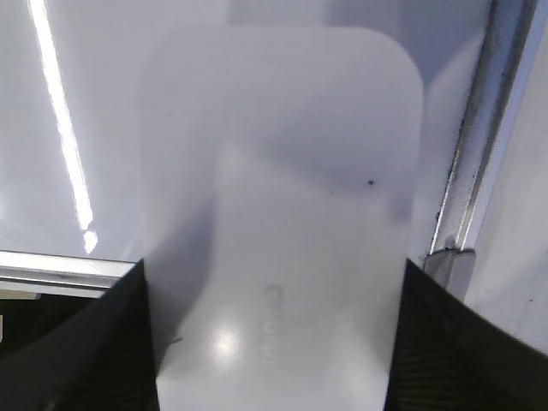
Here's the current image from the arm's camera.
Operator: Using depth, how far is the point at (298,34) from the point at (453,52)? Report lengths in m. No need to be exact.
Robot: 0.10 meters.
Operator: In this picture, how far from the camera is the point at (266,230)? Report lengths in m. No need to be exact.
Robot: 0.09 meters.
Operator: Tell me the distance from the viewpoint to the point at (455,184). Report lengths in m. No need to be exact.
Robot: 0.18 meters.
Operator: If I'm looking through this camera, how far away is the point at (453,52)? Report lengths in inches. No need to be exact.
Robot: 6 inches.
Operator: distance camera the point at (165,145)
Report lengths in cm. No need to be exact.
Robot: 9 centimeters.
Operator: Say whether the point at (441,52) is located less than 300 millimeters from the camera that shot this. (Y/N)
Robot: Y.
